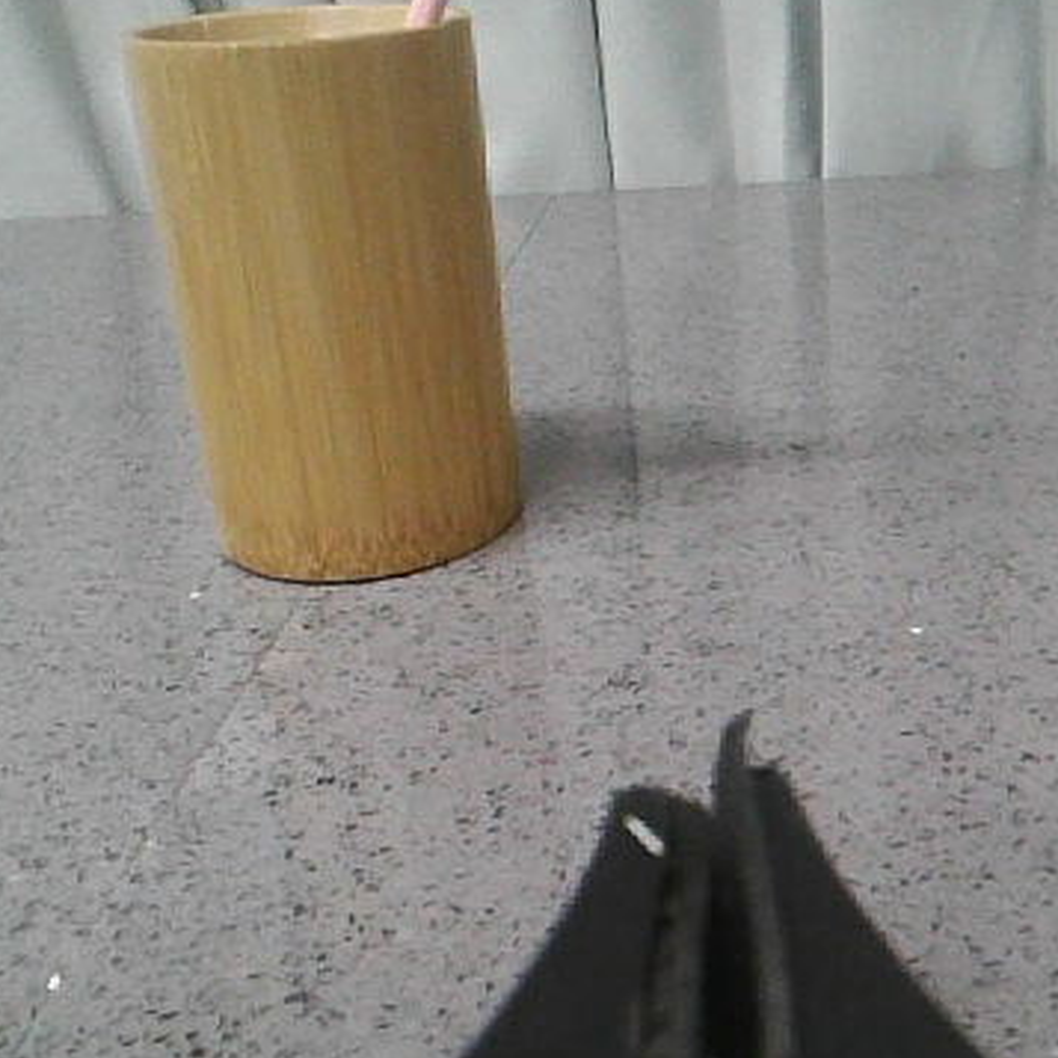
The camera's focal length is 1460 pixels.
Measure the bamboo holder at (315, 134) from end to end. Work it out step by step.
Physical size ≈ 14.9 cm
Edge pixels: (296, 10), (362, 576)
Size in the image = √((362 − 296)² + (576 − 10)²) = 570 px
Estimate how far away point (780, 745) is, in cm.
28.7
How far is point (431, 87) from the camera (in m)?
0.33
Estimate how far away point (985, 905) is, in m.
0.24
